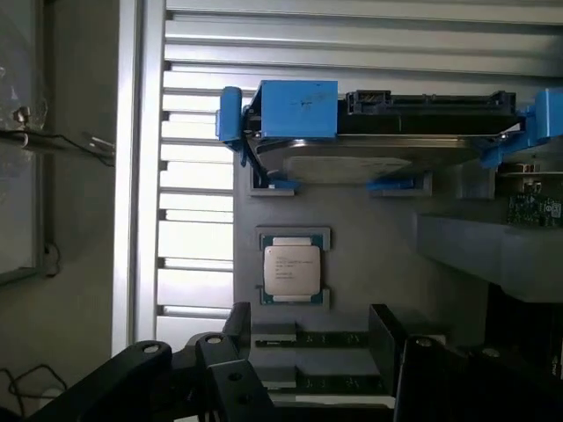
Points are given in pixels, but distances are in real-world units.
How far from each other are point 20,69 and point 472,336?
1232 mm

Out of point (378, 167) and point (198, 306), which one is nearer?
point (378, 167)

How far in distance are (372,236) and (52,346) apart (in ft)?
4.135

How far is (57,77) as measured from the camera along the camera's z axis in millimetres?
1060

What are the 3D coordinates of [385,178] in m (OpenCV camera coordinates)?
(0.070, -0.025, 0.232)

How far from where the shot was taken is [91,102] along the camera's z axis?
3.475 ft

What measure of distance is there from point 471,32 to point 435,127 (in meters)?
0.212

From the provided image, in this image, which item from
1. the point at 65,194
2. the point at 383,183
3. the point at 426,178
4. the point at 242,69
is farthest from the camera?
the point at 65,194

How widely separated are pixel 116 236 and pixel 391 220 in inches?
8.72

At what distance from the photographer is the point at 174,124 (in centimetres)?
28.0

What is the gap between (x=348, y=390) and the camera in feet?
0.873

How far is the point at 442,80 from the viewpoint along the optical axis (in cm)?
27.4

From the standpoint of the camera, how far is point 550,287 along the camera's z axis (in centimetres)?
13.4

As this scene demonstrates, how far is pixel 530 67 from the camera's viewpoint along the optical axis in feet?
0.890

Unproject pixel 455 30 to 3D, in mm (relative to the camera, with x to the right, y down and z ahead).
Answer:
(138, -147, 272)

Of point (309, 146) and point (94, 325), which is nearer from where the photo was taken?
point (309, 146)

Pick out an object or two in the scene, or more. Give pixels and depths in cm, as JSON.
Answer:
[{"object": "cpu", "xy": [291, 269], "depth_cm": 26.1}, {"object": "hard drive", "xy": [387, 158], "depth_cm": 15.3}]

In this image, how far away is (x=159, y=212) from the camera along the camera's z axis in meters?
0.284
